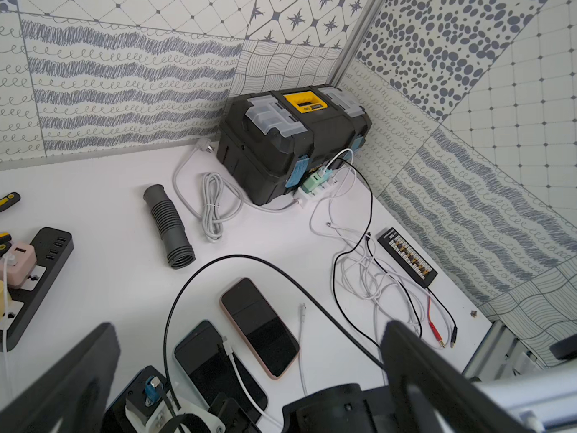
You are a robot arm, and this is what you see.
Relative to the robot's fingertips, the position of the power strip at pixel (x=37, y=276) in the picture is higher.
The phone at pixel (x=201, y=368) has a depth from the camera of 41.1 cm.
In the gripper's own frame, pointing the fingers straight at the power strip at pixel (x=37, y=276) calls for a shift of 30.6 cm to the left and 21.3 cm down.
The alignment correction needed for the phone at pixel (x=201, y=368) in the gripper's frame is 7.2 cm to the left and 33.1 cm down.
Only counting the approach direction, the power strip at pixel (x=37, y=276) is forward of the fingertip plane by 23.9 cm.
